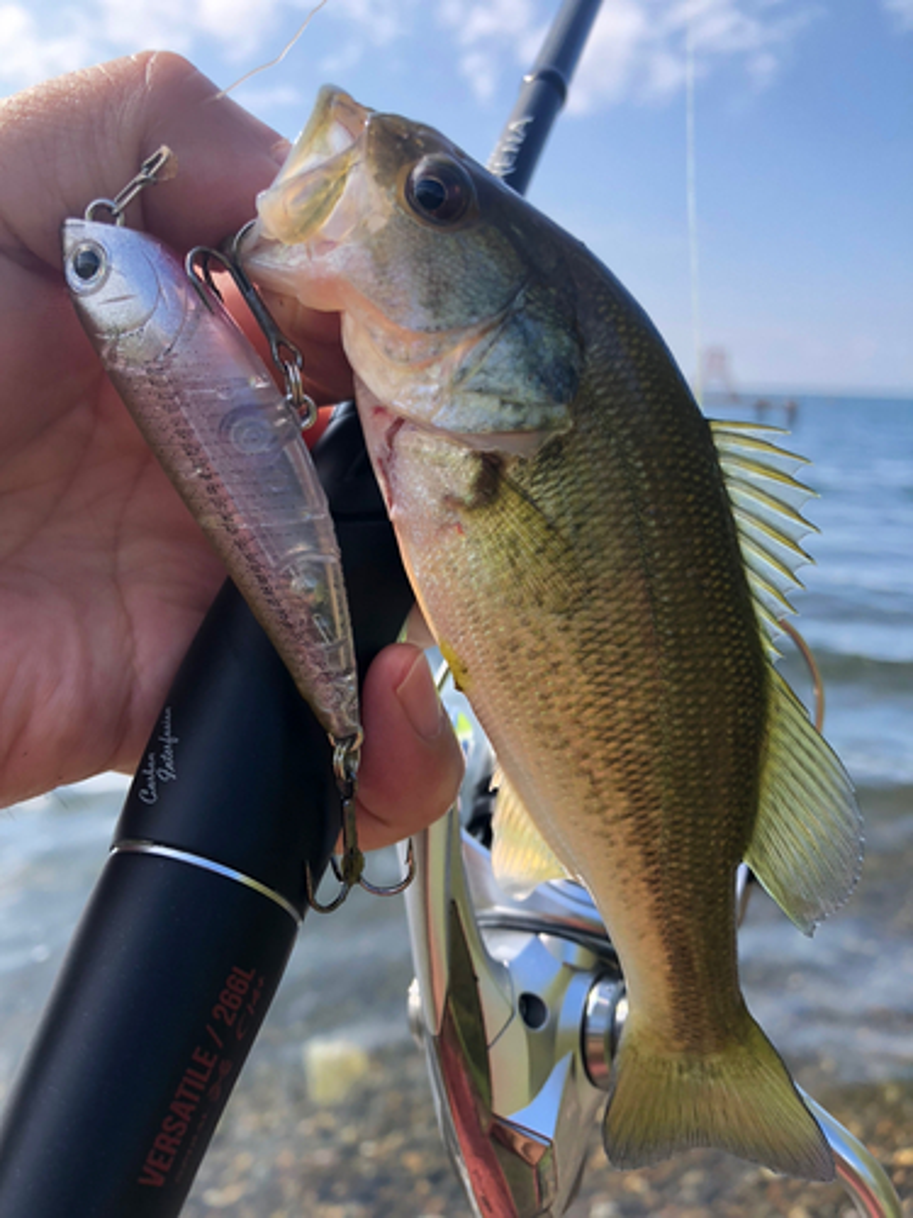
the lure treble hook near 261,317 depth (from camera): 0.13 m.
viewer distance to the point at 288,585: 0.13 m.
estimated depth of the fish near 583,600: 0.14 m.
